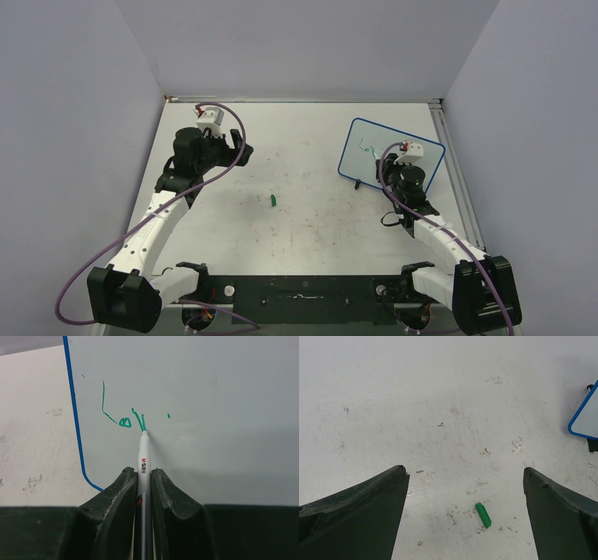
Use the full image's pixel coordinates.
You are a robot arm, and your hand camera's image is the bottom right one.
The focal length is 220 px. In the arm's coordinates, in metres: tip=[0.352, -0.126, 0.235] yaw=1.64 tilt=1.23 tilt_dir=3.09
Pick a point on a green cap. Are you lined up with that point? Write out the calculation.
Green cap: pixel (483, 515)
Spot straight below the gripper: (425, 498)
Offset right in the image ≈ 0.096 m
Offset up in the image ≈ -0.025 m
Image right, in the arm's axes = (cos(yaw), sin(yaw)) = (cos(1.64), sin(1.64)) = (-0.069, 0.998)
Image up, in the arm's axes = (-sin(yaw), cos(yaw)) = (-0.998, -0.069)
Move = offset right × image right + offset up × image up = 0.096 × (-0.069, 0.998) + (-0.025) × (-0.998, -0.069) = (0.018, 0.098) m
New position = tip + move = (0.352, -0.126) + (0.018, 0.098) = (0.370, -0.028) m
Distance to move = √(0.018² + 0.098²) = 0.100 m
Lined up (within 0.02 m)? 0.100 ≥ 0.02, so no
